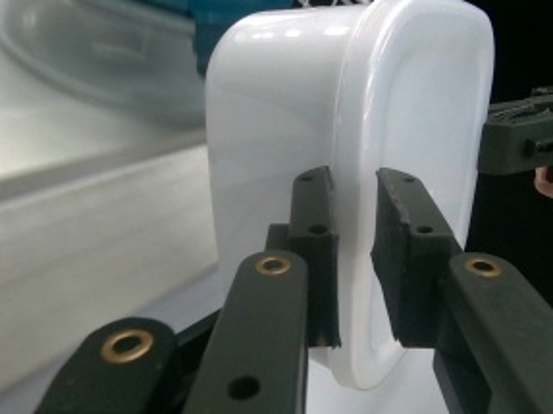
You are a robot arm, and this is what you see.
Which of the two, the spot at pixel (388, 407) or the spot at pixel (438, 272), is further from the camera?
The spot at pixel (388, 407), by depth.
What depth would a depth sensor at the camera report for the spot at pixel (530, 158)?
It's roughly 17.8 cm from the lens.
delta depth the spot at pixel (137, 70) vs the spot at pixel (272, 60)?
It's 5.5 cm deeper.
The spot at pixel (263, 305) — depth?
6.6 cm.
